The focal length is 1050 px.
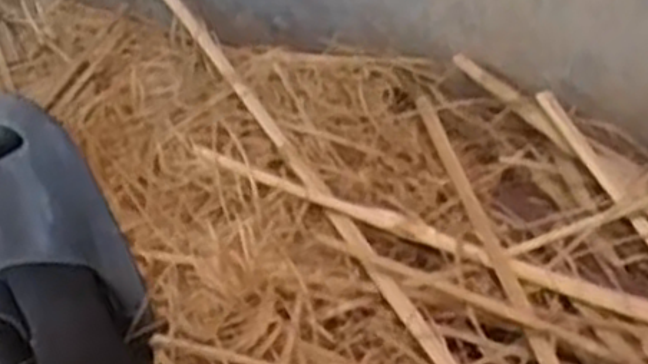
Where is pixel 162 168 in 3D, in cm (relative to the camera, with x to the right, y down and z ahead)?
(-16.5, -1.4, 106.3)

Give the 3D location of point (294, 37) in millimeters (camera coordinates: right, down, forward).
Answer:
(-36, -172, 1257)

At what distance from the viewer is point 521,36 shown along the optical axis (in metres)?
1.084

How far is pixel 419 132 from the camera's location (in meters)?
1.098

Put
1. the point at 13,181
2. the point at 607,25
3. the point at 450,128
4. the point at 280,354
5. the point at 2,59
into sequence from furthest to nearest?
the point at 2,59 → the point at 450,128 → the point at 607,25 → the point at 280,354 → the point at 13,181

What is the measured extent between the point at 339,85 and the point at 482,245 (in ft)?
0.872

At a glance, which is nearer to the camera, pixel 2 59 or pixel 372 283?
pixel 372 283

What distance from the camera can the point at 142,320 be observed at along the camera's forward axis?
92.4 cm

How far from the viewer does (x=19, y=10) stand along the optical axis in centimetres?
140.1

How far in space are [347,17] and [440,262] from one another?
0.336m

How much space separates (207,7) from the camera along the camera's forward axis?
4.261ft

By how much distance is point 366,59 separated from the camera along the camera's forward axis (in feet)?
3.780

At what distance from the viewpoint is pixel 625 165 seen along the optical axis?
1065 millimetres

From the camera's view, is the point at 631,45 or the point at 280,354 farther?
the point at 631,45

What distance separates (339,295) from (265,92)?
11.09 inches

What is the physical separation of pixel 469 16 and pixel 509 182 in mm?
180

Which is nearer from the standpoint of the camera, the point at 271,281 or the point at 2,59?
the point at 271,281

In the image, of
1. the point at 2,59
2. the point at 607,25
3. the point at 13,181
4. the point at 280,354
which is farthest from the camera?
the point at 2,59

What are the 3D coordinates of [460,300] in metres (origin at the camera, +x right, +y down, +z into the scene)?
(0.119, 0.104, 0.926)

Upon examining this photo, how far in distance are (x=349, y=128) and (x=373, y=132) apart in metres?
0.026

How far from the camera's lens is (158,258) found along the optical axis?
96.7 cm

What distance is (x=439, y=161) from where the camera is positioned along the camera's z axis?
42.13 inches

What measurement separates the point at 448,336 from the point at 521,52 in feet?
1.051
